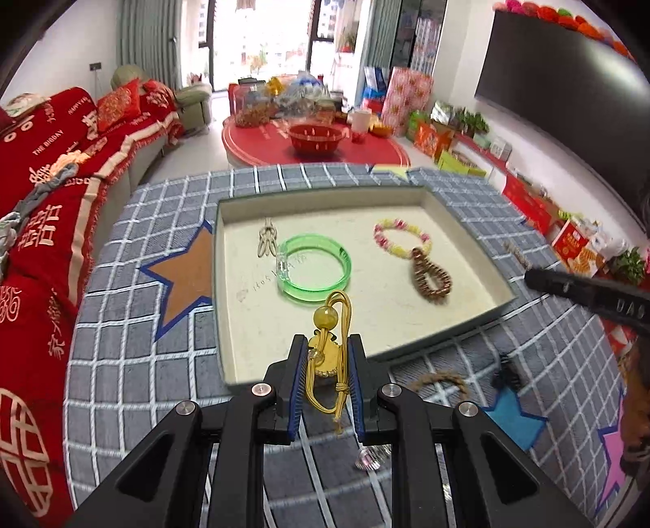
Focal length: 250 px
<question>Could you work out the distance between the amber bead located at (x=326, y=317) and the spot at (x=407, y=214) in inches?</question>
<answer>10.0 in</answer>
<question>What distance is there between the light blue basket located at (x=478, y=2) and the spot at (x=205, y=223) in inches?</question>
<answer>not in view</answer>
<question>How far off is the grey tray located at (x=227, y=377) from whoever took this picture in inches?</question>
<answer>5.7 in</answer>
